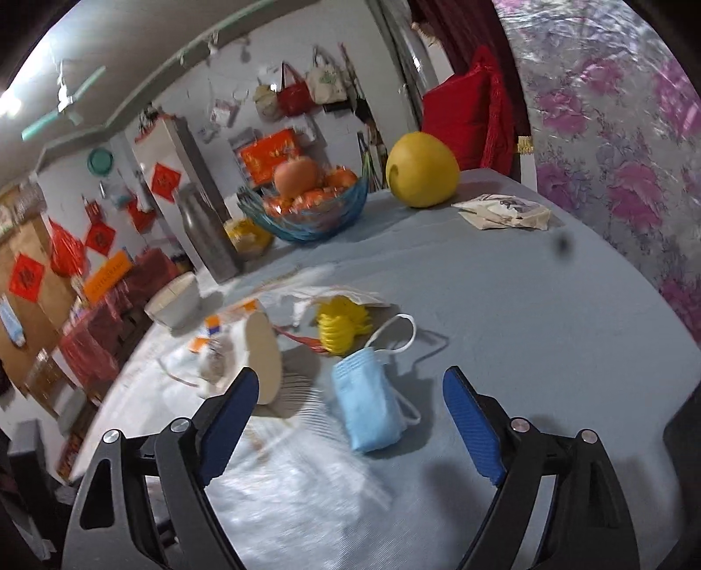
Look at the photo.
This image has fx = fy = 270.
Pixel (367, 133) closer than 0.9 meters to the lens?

No

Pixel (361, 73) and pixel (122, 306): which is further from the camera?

Pixel (361, 73)

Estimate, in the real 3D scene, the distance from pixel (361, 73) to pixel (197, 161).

About 1.68 meters

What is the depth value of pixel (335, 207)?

About 0.41 meters

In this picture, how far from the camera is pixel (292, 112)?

About 1.80 meters

